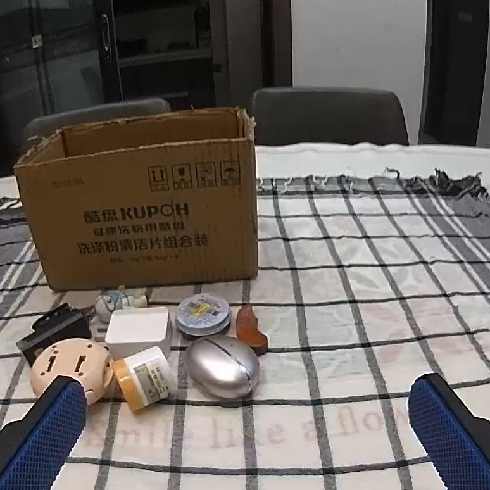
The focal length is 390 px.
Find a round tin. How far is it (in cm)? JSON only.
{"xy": [202, 315], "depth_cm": 34.3}
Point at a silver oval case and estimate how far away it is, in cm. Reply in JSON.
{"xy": [223, 368], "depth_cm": 28.1}
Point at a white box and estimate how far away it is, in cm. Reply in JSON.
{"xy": [139, 332], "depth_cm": 32.1}
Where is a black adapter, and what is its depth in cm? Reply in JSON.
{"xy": [50, 332], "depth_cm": 31.7}
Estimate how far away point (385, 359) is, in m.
0.31
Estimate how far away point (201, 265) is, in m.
0.39
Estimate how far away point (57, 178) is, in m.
0.33
